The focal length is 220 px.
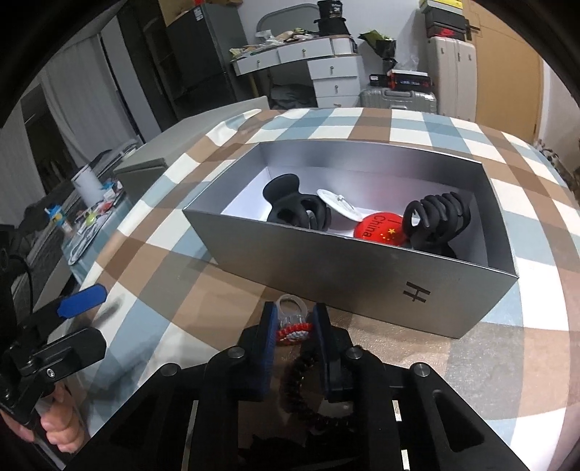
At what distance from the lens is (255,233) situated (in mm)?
110

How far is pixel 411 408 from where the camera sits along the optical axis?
2.14 inches

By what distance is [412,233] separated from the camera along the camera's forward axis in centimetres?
12.3

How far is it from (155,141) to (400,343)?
76.2 cm

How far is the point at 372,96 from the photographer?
3.366 feet

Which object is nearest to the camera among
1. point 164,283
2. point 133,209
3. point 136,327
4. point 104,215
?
point 136,327

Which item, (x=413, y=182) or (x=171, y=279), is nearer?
(x=413, y=182)

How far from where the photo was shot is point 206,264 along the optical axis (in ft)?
0.610

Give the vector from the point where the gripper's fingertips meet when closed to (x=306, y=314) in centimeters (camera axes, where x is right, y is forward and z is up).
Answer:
(0.5, 0.1, -0.1)

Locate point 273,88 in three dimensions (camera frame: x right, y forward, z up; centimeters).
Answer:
(-19.7, 157.9, 144.1)

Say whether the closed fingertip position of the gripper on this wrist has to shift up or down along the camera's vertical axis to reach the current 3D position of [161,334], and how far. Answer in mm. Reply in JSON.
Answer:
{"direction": "down", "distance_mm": 29}

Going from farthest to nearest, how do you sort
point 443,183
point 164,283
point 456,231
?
point 164,283, point 443,183, point 456,231

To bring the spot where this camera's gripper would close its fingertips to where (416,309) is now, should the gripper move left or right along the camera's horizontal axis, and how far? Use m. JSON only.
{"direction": "right", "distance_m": 0.059}

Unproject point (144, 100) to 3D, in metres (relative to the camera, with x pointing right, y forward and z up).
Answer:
(-1.828, 1.751, 1.828)

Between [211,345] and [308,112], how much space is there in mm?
502

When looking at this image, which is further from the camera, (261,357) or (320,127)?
(320,127)

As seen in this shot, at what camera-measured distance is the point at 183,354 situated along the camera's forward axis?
0.434ft

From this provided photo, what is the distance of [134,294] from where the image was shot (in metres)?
0.182

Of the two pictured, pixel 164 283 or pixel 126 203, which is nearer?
pixel 164 283

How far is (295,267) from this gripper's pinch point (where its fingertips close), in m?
0.030

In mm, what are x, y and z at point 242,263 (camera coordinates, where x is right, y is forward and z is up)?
(-36, 147, -8)

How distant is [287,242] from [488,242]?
0.358 ft

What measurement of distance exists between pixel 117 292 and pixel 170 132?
589 millimetres

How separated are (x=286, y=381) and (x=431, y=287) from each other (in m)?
0.088

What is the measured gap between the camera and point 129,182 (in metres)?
0.497

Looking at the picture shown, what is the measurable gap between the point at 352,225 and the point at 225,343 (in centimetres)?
13.0

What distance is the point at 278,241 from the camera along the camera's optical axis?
4.21 inches
